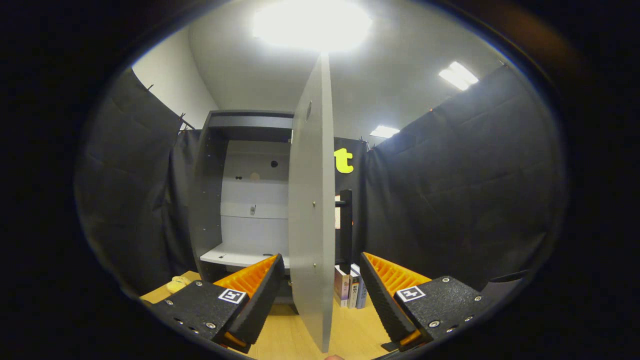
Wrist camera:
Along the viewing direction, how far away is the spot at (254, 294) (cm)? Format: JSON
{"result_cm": 7.0}

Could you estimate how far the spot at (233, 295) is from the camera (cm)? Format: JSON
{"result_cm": 5.8}

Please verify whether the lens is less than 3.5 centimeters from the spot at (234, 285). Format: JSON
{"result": false}

